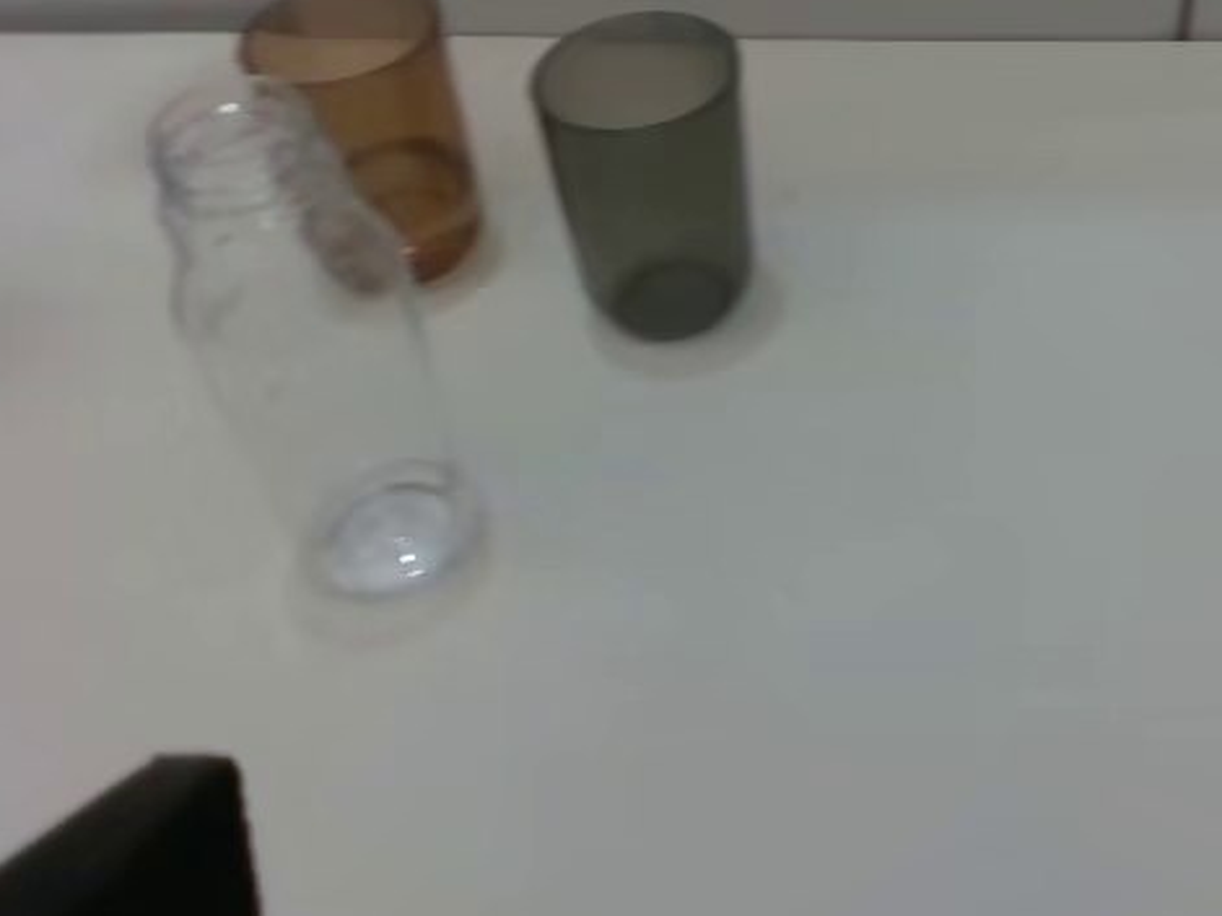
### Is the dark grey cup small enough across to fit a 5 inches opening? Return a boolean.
true

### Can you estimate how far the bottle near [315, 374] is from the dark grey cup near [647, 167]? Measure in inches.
It's about 5.2 inches.

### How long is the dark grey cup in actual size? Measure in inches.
Best guess, 4.4 inches.

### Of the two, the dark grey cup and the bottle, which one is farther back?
The dark grey cup, I'd say.

